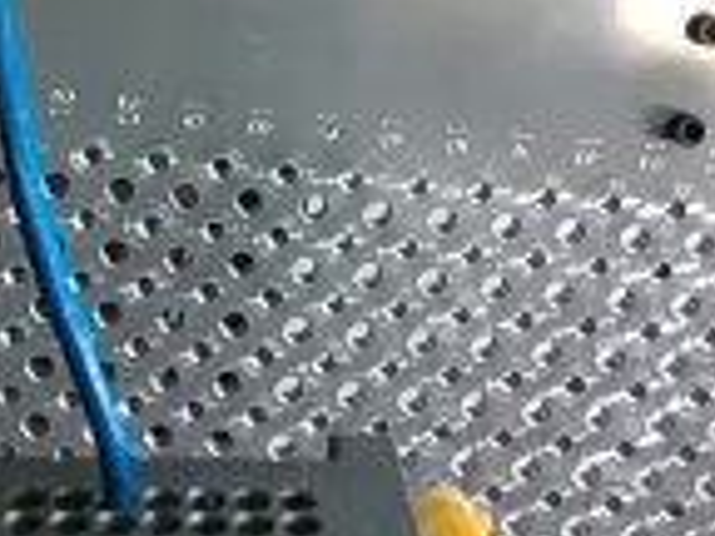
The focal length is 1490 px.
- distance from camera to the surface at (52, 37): 435 millimetres
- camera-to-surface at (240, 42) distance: 443 millimetres
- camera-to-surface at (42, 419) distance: 471 millimetres
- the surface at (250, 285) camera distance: 465 millimetres
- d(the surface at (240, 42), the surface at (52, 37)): 56 millimetres
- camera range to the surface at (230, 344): 470 millimetres
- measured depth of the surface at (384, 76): 453 millimetres
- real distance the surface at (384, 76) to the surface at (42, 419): 153 millimetres
